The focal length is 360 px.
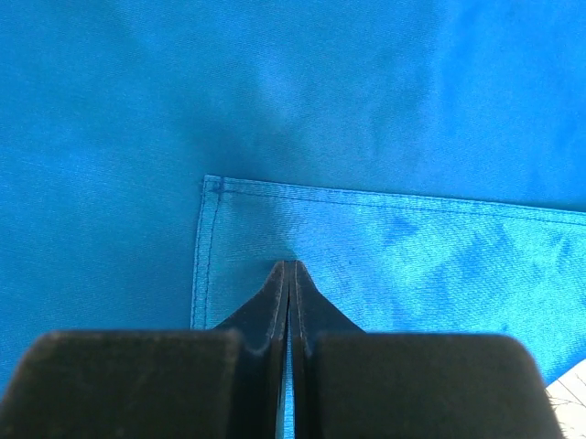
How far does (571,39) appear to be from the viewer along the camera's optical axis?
15.1 cm

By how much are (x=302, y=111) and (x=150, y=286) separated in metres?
0.10

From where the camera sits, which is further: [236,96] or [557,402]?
[557,402]

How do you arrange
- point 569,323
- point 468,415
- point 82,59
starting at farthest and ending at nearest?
point 569,323 > point 82,59 > point 468,415

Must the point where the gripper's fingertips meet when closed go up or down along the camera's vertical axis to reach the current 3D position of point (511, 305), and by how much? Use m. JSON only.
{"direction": "down", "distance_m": 0.019}

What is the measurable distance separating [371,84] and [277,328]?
11.0 cm

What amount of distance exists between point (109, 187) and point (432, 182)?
0.13m

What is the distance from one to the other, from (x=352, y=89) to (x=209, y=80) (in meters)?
0.06

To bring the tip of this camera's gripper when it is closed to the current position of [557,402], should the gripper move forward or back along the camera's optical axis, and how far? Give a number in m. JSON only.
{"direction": "forward", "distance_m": 0.024}

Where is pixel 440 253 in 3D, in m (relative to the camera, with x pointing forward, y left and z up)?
(0.158, -0.065, -0.013)

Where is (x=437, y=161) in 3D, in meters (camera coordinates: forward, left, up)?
(0.153, -0.061, 0.027)

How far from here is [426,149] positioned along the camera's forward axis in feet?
0.50

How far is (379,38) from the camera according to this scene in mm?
144

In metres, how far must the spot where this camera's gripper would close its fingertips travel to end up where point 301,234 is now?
0.01

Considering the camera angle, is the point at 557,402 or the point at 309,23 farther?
the point at 557,402

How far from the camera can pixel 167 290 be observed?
14.9 cm

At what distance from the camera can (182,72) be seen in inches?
5.49

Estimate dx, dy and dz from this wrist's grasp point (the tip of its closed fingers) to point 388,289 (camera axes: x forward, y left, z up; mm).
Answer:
(9, -43, -10)

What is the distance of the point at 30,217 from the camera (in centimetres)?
14.1

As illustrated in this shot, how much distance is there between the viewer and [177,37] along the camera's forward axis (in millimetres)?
138

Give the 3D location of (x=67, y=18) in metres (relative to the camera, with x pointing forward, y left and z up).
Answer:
(0.133, 0.085, 0.077)

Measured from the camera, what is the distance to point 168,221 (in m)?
0.15

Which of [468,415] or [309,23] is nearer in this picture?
[468,415]

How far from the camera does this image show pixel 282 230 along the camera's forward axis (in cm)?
15.0

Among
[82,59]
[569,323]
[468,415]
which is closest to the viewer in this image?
[468,415]

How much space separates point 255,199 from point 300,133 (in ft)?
0.11

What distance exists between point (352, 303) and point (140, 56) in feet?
0.43
